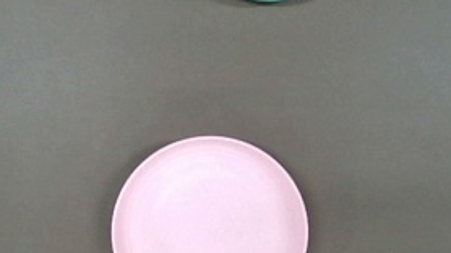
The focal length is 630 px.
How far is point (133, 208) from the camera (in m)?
0.656
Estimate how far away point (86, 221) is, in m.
0.668
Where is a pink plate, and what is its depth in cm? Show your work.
Location: (210, 231)
Edges: (112, 232), (307, 232)
Size in the image = 307 - 112 = 195 px
Actual size: about 20.0 cm
Depth = focal length * actual size / size in the image = 630 * 20.0 / 195 = 64.6 cm
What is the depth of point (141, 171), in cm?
64.6
